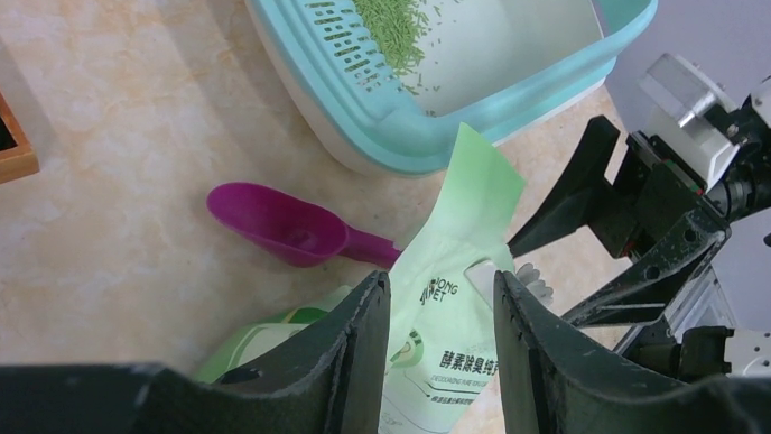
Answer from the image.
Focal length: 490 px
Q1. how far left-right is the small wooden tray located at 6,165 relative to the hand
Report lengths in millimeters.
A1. Approximately 285mm to the left.

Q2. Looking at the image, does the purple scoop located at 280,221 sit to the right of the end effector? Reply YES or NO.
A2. NO

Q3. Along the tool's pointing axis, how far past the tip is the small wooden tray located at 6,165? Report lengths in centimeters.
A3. Around 14.7cm to go.

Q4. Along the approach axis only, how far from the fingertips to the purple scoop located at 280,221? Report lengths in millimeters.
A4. 195mm ahead.

